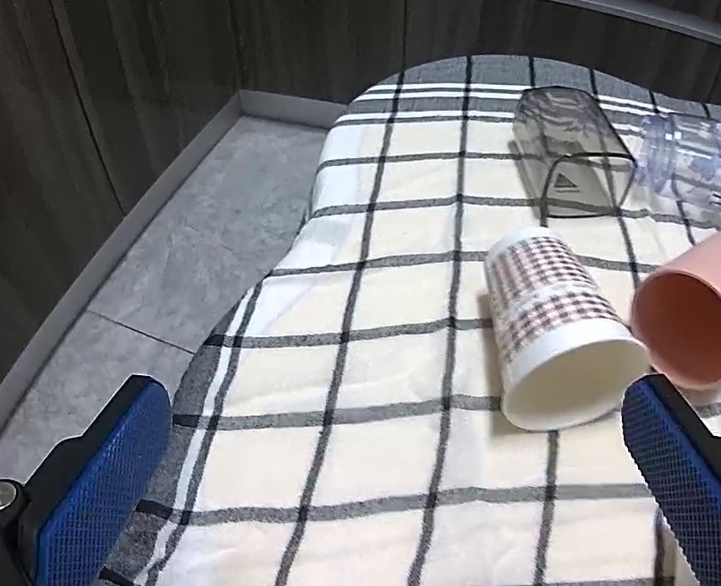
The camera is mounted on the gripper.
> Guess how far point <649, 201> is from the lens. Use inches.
14.8 in
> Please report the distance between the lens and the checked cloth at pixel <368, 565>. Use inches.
9.1 in
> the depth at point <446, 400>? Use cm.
28.2 cm
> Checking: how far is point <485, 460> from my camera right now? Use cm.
26.1 cm
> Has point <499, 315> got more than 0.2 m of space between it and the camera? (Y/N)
Y
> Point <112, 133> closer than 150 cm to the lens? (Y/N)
Y
